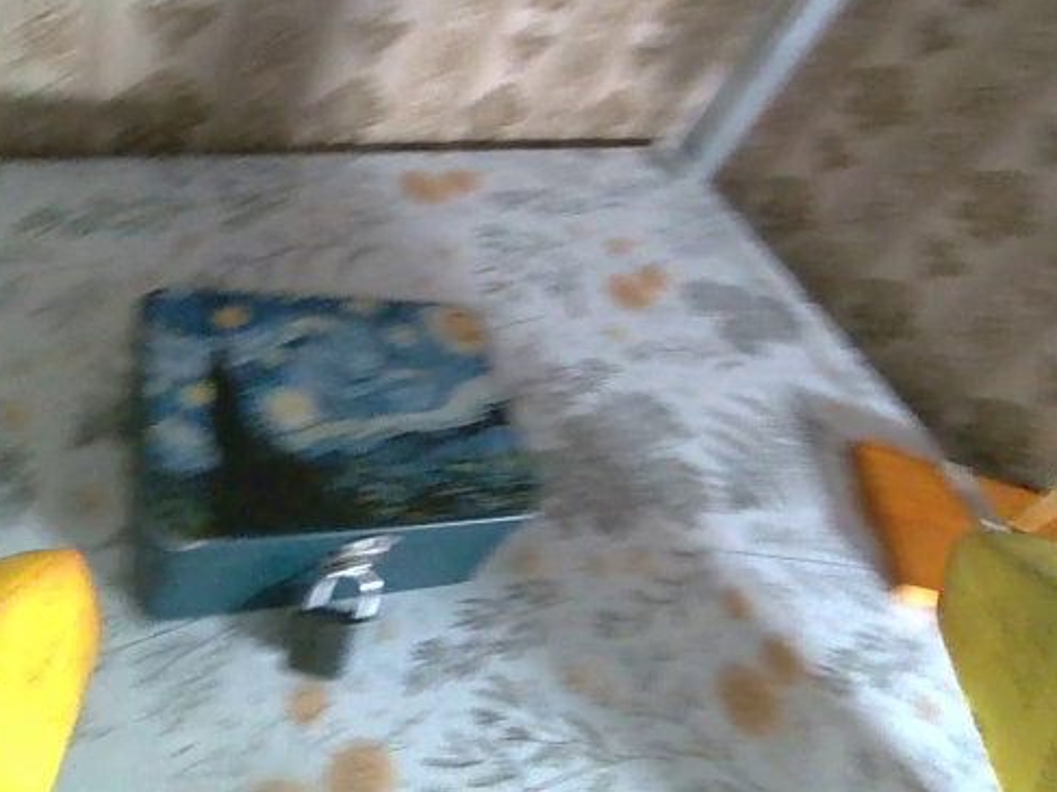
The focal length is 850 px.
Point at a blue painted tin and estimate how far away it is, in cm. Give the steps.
Location: (374, 391)
Edge pixels: (135, 453), (526, 453)
Size in pixels = 526 - 135 = 391 px
Real size: about 17.6 cm
Depth = focal length * real size / size in pixels = 850 * 17.6 / 391 = 38.3 cm
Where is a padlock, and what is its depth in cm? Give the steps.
Location: (322, 626)
Edge pixels: (303, 672), (377, 536)
Size in pixels = sqrt((377 - 303)^2 + (672 - 536)^2) = 155 px
Real size: about 6.9 cm
Depth = focal length * real size / size in pixels = 850 * 6.9 / 155 = 37.8 cm
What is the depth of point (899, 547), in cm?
57.3
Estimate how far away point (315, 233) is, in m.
0.570
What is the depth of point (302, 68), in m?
0.583
